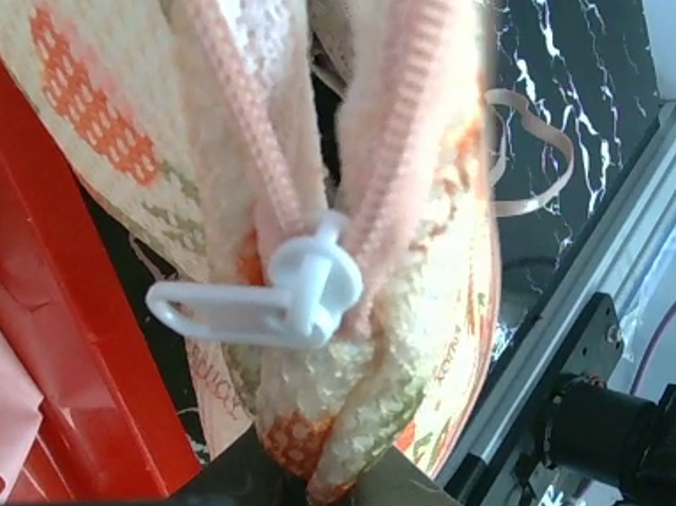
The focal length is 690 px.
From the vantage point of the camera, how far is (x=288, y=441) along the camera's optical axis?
8.4 centimetres

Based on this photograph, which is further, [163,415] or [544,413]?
[544,413]

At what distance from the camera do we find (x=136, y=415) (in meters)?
0.17

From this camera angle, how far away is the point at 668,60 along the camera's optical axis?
59.5cm

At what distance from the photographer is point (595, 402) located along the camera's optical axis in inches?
17.73

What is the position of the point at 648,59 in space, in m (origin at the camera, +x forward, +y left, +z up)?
(0.525, -0.232, 0.145)

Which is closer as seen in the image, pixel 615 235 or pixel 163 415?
pixel 163 415

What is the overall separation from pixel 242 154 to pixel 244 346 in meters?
0.02

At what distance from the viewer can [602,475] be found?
0.44 meters

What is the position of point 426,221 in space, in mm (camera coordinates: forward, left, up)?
(78, -10, 3)

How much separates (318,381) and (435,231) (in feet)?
0.07

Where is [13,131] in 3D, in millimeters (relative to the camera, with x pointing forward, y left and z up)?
(146, 69, 26)

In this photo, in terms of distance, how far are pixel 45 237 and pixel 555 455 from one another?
0.40 meters

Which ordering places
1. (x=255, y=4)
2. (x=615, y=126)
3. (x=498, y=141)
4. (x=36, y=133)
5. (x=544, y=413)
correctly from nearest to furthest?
1. (x=255, y=4)
2. (x=36, y=133)
3. (x=498, y=141)
4. (x=544, y=413)
5. (x=615, y=126)

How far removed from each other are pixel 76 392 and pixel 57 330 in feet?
0.08

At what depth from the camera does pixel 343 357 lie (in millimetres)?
78

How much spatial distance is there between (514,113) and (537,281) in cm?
11.4

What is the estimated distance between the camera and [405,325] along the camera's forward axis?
0.08 m

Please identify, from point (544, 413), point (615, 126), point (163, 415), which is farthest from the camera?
point (615, 126)

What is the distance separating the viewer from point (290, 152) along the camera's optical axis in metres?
0.08

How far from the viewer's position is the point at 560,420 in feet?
1.50

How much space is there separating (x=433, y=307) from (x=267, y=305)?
20 mm

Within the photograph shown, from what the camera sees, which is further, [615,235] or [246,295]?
[615,235]
